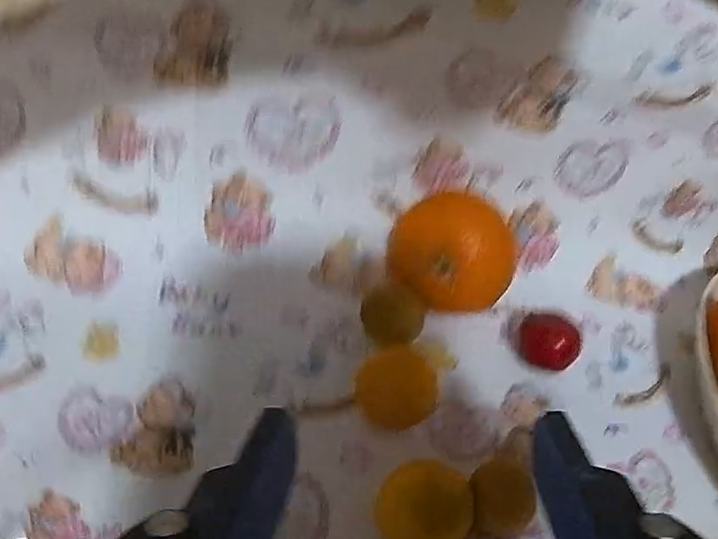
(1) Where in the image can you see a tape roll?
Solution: not in view
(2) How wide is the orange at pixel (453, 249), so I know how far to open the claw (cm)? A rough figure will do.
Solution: 5
